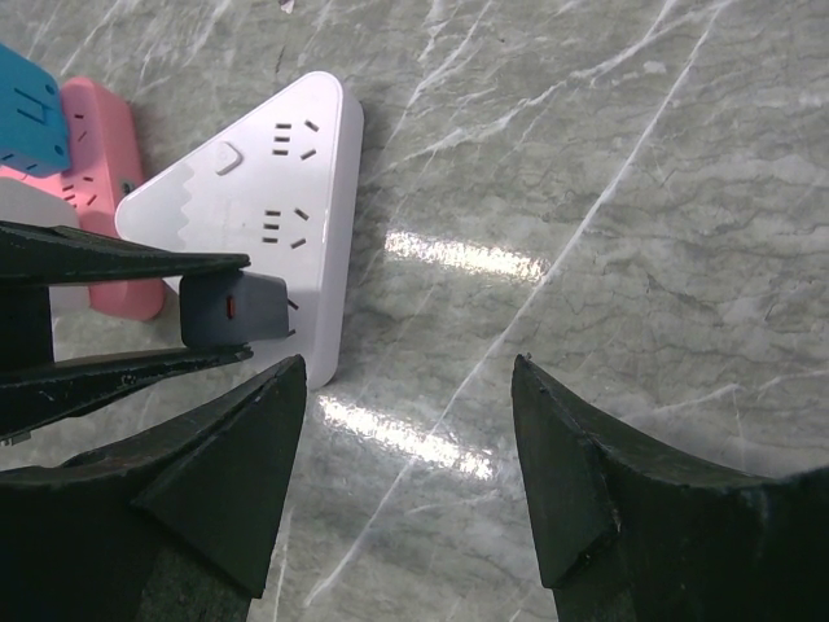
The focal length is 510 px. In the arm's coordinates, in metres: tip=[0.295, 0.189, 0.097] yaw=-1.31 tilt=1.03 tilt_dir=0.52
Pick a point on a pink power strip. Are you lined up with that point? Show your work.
Pink power strip: pixel (105, 174)
Going straight down, the gripper lands at: (491, 366)
Gap right in the image ~ -0.217 m
Gap up in the image ~ 0.109 m
Image right, in the arm's axes = (cos(yaw), sin(yaw)) = (cos(-1.31), sin(-1.31)) = (0.258, -0.966)
Image up, in the arm's axes = (-sin(yaw), cos(yaw)) = (0.966, 0.258)
Move = gap right * image right + gap up * image up = -0.217 * (0.258, -0.966) + 0.109 * (0.966, 0.258) = (0.049, 0.238) m
Target = tip + move = (0.295, 0.189) + (0.049, 0.238) = (0.344, 0.427) m
Distance to move = sqrt(0.049**2 + 0.238**2) = 0.243 m
Lined up (within 0.02 m)? 0.243 >= 0.02, so no
